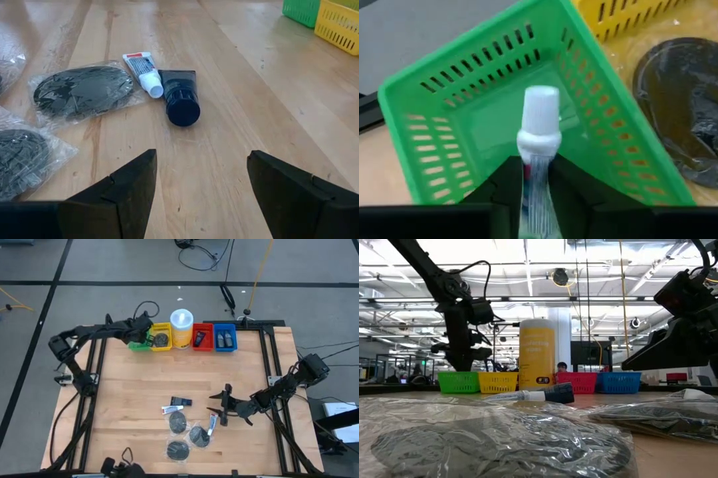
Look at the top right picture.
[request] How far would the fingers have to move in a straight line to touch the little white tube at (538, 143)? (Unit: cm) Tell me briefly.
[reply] It's 2.1 cm.
